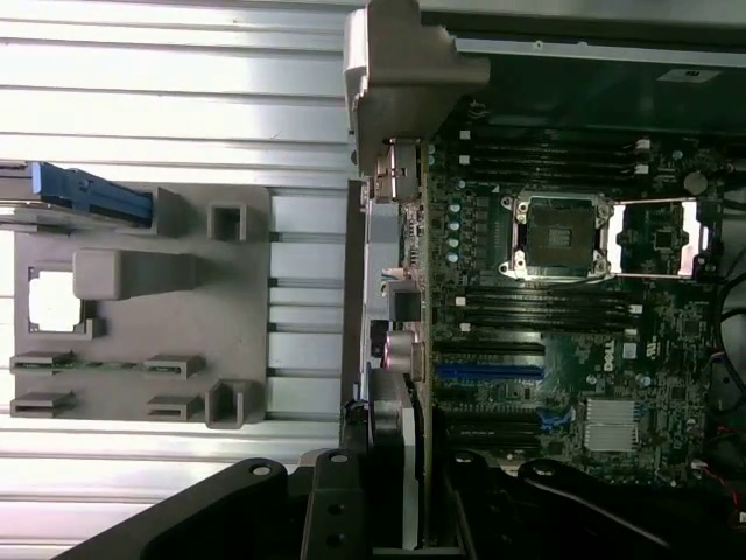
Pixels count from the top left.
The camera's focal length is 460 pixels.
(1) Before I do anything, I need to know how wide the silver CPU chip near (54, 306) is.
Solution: Approx. 4.2 cm.
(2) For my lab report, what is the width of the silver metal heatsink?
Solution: Approx. 4.4 cm.
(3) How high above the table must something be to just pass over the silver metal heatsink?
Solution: Approx. 2.0 cm.
